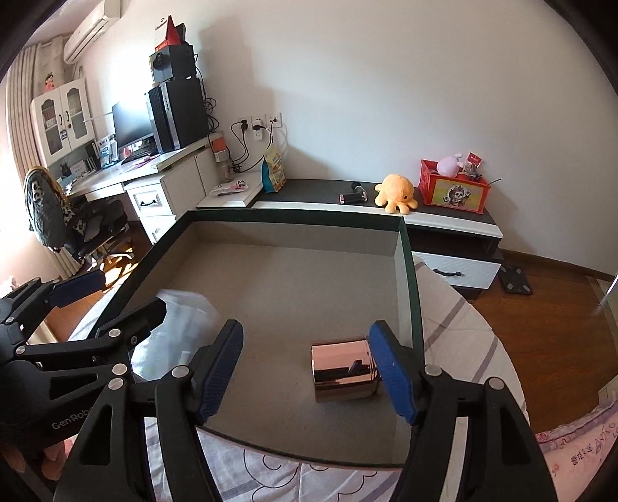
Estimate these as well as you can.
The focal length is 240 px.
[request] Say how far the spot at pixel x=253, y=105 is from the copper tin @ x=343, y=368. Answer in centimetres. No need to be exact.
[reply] 132 centimetres
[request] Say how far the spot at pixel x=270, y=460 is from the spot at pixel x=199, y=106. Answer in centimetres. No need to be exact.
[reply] 140 centimetres
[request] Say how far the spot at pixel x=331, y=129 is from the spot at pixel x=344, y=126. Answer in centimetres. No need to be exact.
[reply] 7 centimetres
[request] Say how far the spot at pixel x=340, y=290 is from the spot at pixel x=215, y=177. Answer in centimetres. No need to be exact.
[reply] 120 centimetres
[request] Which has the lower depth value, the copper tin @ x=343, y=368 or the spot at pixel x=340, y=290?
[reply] the copper tin @ x=343, y=368
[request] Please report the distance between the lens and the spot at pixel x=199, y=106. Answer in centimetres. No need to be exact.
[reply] 97 centimetres
